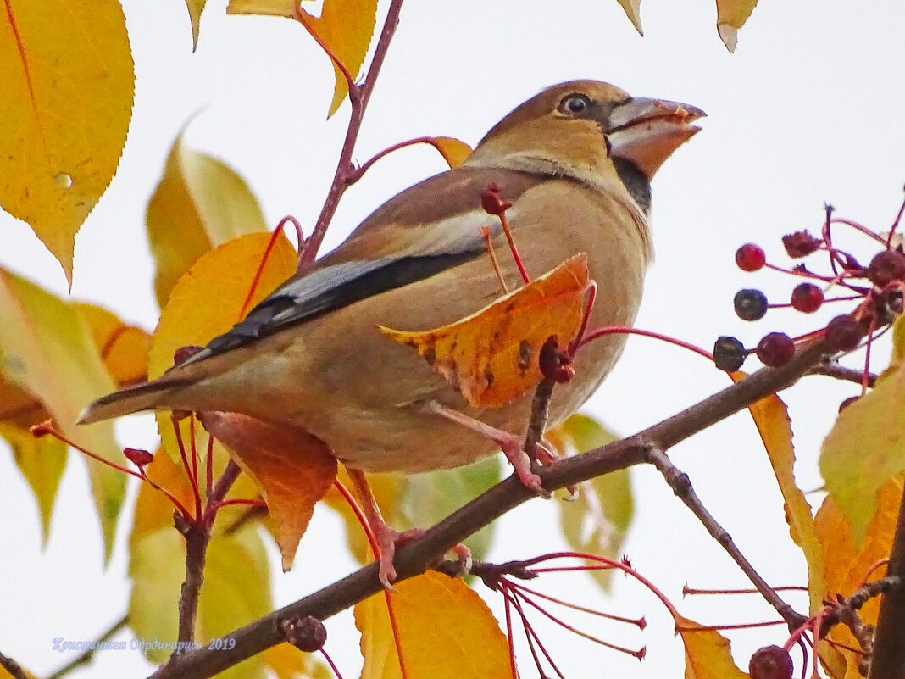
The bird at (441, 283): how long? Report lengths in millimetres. 192 millimeters
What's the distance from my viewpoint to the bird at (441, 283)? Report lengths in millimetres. 463 millimeters
